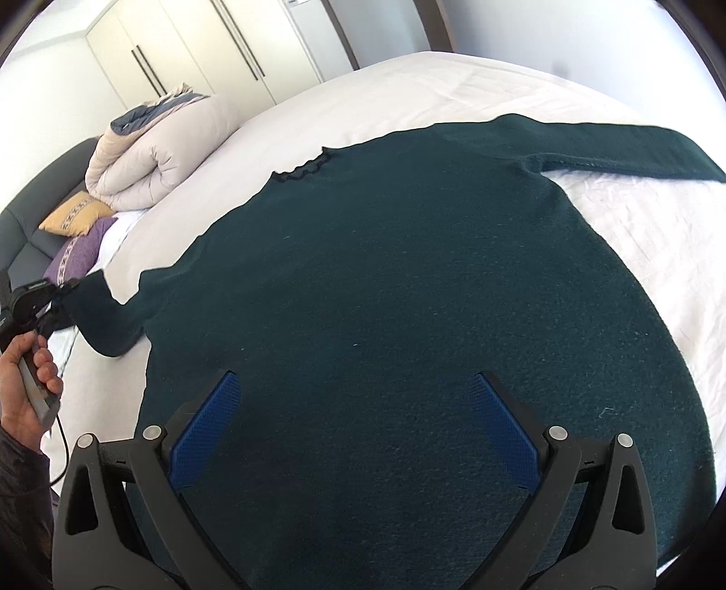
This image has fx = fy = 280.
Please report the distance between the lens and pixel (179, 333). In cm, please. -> Seen from the camera, pixel (179, 333) lies at a depth of 29.5 cm.
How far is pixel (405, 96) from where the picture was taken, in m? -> The depth of pixel (405, 96) is 0.537 m.
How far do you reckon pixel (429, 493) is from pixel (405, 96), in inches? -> Straight-line distance, pixel (429, 493) to pixel (405, 96): 28.2 in.
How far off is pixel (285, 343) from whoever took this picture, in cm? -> Relative to the camera, pixel (285, 343) sits at a depth of 23.6 cm.
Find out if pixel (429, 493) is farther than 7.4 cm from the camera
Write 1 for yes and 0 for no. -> 1
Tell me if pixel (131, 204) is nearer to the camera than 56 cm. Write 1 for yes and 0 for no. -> 0
